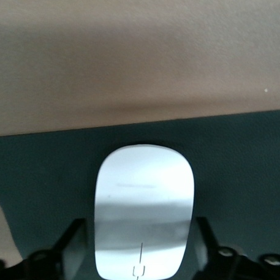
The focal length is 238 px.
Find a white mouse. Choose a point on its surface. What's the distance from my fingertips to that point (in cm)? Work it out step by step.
Where the fingertips would meet: at (141, 226), depth ≈ 16.4 cm
White mouse: at (144, 208), depth ≈ 14.4 cm
Ahead = object depth − fingertip depth = 14.4 − 16.4 = -2.0 cm
Right of the fingertips ≈ 0.3 cm
Down from the fingertips ≈ -1.9 cm
Total distance = √(ahead² + right² + down²) = √((-2.0)² + 0.3² + (-1.9)²) = 2.8 cm
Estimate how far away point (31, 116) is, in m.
0.135
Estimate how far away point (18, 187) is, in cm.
15.2
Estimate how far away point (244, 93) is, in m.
0.141
